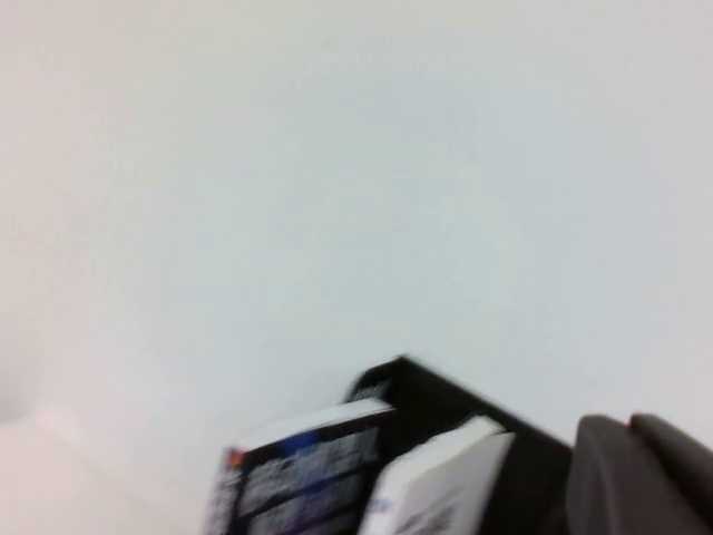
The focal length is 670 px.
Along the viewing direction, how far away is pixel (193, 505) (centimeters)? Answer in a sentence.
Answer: The camera is separated from pixel (193, 505) by 60.9 centimeters.
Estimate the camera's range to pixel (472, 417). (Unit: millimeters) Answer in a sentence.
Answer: The distance from the camera to pixel (472, 417) is 447 millimeters.
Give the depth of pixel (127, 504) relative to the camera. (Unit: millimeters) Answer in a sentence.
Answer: The camera sees pixel (127, 504) at a depth of 643 millimeters.
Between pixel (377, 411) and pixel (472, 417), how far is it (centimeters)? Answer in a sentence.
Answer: The vector from pixel (472, 417) to pixel (377, 411) has a length of 6.8 centimeters.
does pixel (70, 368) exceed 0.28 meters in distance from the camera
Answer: yes
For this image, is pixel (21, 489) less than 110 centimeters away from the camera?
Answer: yes
